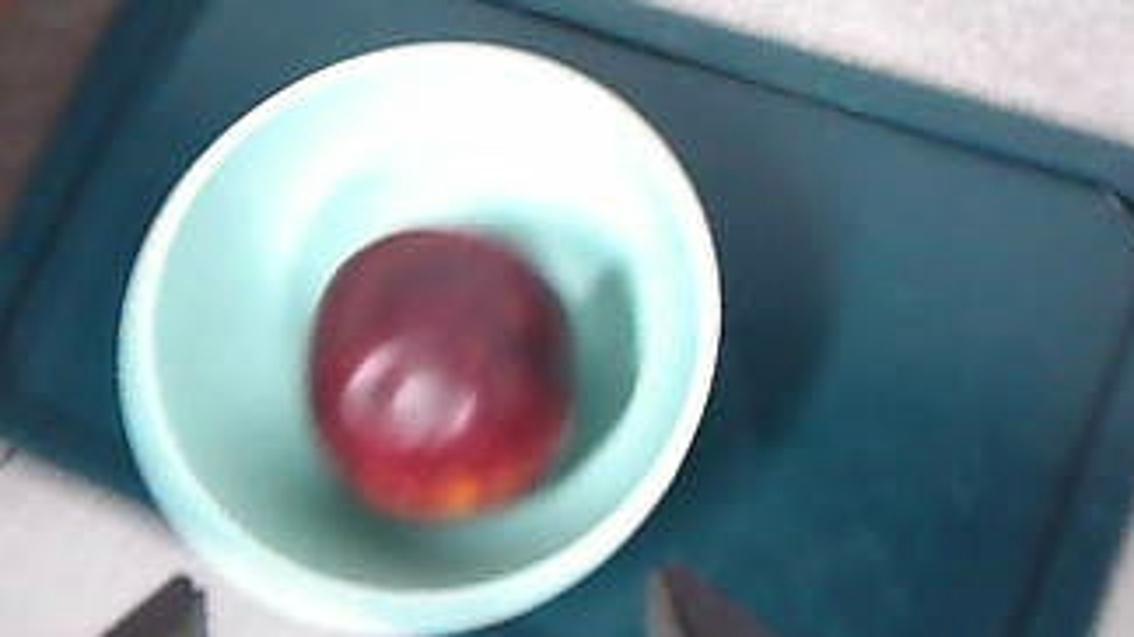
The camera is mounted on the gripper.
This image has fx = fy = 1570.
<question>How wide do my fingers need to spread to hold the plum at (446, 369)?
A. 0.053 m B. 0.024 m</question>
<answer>A.</answer>
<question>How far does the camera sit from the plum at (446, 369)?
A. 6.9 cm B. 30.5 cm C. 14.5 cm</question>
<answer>B.</answer>
